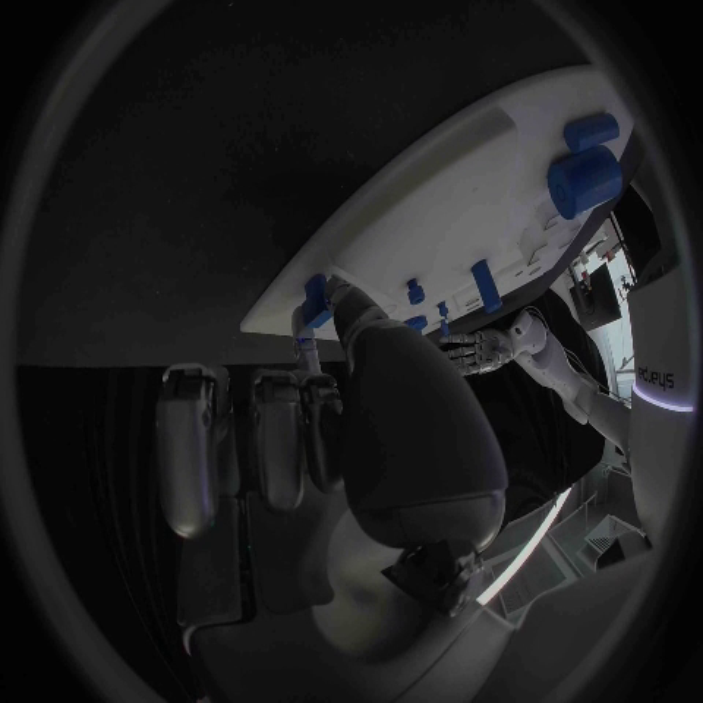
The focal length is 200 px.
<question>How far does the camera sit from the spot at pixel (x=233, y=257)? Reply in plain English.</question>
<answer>Maybe 10.0 centimeters.</answer>
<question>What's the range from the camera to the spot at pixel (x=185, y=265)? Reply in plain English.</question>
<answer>I'd estimate 8.9 centimeters.</answer>
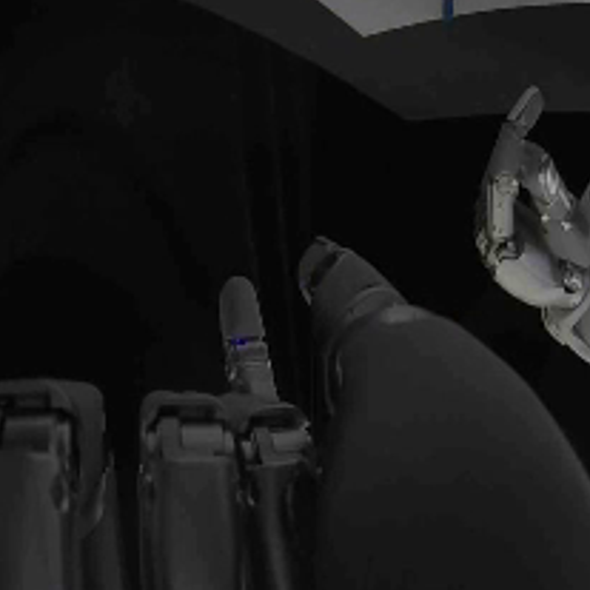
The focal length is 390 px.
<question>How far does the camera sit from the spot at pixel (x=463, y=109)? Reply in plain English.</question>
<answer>Maybe 70.4 centimeters.</answer>
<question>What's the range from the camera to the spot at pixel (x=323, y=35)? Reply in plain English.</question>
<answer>I'd estimate 44.6 centimeters.</answer>
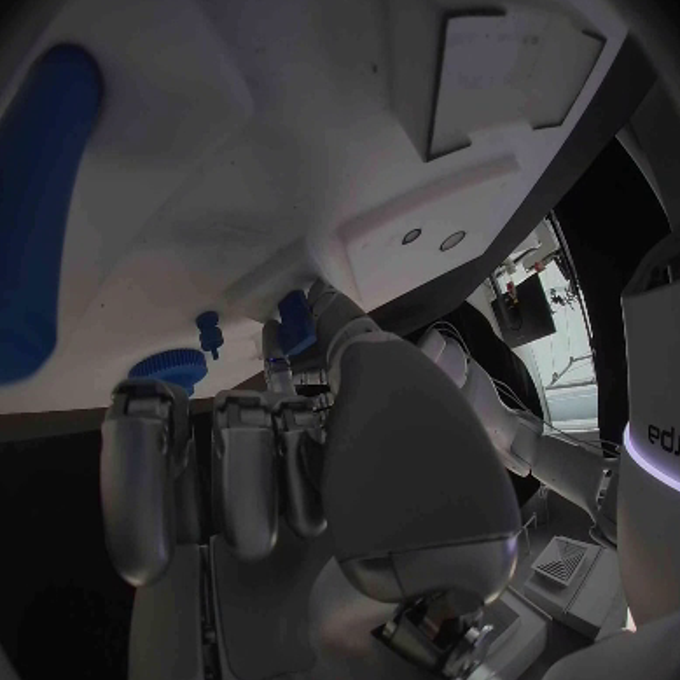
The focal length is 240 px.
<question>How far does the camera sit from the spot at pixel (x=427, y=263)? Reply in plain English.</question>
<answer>Maybe 19.3 centimeters.</answer>
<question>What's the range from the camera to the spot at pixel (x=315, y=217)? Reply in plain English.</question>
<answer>I'd estimate 10.1 centimeters.</answer>
